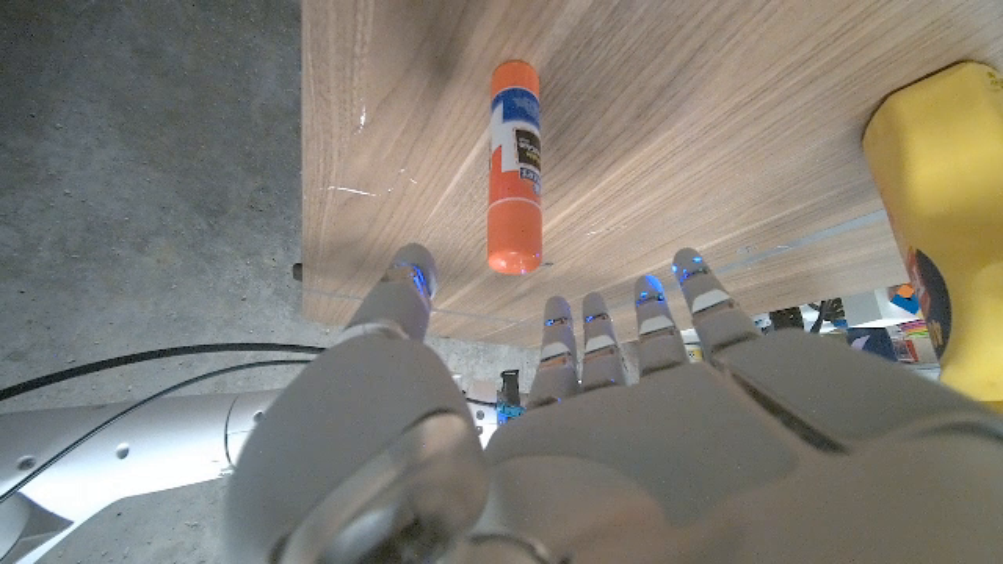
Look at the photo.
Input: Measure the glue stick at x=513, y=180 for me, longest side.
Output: 0.106 m
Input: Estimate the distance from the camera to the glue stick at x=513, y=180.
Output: 0.166 m
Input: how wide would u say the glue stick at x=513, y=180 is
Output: 0.024 m
